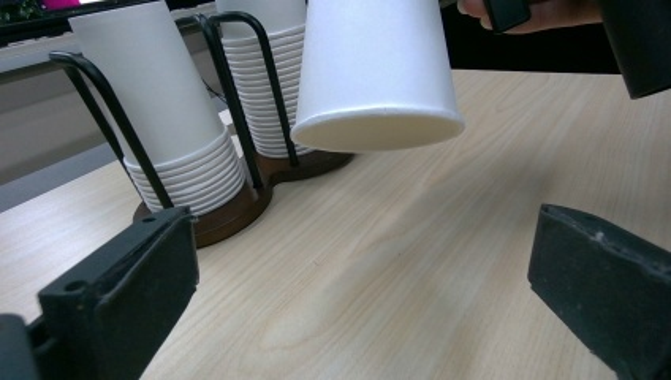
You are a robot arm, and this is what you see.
Prompt: Which is nearer to the camera, would you say: the held cup at (375, 72) or pixel (621, 176)?
(A) the held cup at (375, 72) (B) pixel (621, 176)
Response: A

Prompt: Which is nearer to the camera, would you say: pixel (246, 86) or pixel (341, 127)?
(A) pixel (246, 86) (B) pixel (341, 127)
Response: B

Prompt: Which is nearer to the camera, would you say: pixel (409, 29) or pixel (458, 287)?
(A) pixel (458, 287) (B) pixel (409, 29)
Response: B

Prompt: Need depth of pixel (108, 122) from the camera.
(A) 11 cm (B) 23 cm
Response: B

